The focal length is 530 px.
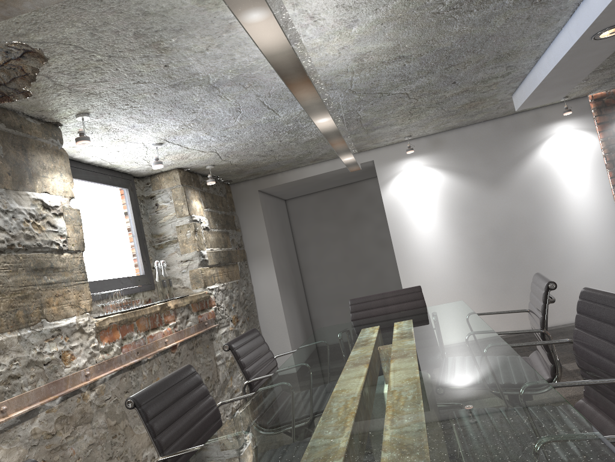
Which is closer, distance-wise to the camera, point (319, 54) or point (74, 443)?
point (74, 443)

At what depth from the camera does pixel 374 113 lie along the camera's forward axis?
13.6ft

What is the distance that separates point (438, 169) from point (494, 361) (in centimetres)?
405

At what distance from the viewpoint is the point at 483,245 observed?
539 centimetres

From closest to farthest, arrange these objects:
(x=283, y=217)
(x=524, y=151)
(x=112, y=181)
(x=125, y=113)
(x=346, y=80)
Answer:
1. (x=125, y=113)
2. (x=346, y=80)
3. (x=112, y=181)
4. (x=524, y=151)
5. (x=283, y=217)

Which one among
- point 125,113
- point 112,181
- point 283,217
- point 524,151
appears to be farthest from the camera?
point 283,217

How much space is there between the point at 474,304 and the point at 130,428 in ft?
11.9

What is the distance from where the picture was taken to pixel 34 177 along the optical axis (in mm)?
2628

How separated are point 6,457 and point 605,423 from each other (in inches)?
86.1

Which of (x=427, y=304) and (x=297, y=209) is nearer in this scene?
(x=427, y=304)

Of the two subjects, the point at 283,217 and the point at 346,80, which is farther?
the point at 283,217

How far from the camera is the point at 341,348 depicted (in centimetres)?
246

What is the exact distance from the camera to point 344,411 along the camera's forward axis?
1463mm

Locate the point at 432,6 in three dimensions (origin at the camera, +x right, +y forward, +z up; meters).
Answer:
(0.57, 2.44, 1.03)

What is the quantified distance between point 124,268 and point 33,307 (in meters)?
1.62

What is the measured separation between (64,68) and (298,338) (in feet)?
14.6

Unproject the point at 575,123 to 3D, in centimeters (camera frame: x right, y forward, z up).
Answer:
(265, 527, 106)

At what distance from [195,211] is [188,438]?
3.02 m

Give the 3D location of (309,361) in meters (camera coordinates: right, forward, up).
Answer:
(0.01, 2.32, -0.57)

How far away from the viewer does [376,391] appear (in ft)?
5.21

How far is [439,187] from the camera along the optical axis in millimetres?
5485

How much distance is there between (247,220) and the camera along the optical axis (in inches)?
230

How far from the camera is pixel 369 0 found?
7.36 ft
